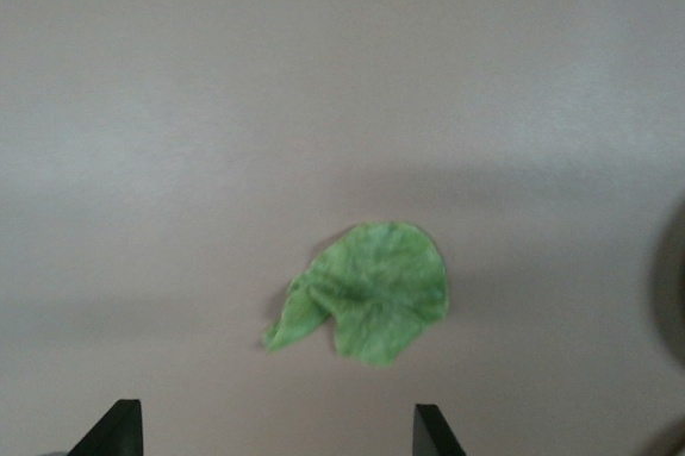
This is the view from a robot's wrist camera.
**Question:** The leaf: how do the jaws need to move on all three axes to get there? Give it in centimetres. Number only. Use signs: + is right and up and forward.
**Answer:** (6.5, 2.4, 19.2)

